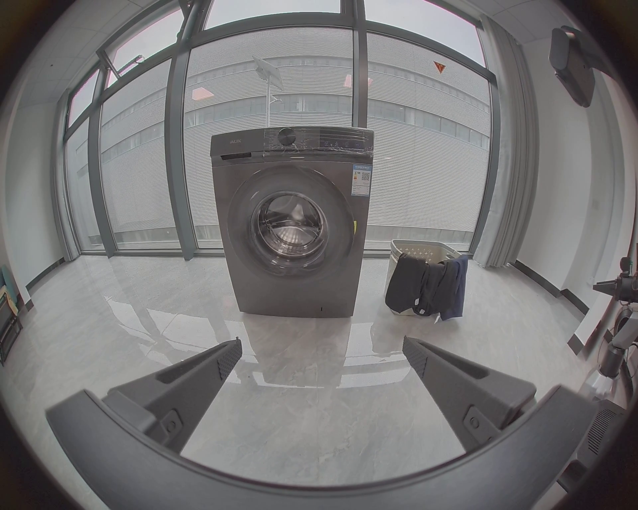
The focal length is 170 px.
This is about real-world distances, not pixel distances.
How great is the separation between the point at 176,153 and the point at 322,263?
150.6 centimetres

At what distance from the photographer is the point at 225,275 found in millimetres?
1181

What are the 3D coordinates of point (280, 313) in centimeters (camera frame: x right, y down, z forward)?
(-19.0, 29.4, 83.3)

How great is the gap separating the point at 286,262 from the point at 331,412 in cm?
58.8

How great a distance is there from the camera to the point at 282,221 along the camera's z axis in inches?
25.49

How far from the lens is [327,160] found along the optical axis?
536 mm

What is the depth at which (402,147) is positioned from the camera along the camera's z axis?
46.55 inches

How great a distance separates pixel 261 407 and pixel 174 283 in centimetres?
109.4

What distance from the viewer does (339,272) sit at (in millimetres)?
727

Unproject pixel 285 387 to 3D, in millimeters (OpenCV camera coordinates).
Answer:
(-117, 477, 524)

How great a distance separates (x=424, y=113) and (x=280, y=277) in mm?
1686

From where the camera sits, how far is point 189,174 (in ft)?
3.926

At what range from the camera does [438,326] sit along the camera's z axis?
0.767 metres

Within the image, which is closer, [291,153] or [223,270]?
[291,153]

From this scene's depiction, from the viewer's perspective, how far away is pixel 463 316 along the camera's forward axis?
0.804m

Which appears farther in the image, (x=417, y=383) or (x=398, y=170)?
(x=398, y=170)

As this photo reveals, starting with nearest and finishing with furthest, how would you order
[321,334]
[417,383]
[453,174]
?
1. [417,383]
2. [321,334]
3. [453,174]

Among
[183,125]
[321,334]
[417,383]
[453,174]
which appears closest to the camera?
[417,383]

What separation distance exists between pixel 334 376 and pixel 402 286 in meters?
0.479

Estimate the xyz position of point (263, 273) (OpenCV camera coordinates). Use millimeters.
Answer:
(-239, 78, 730)

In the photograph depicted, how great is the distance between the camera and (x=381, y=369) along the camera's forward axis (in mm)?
587

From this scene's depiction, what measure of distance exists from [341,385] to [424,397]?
318mm
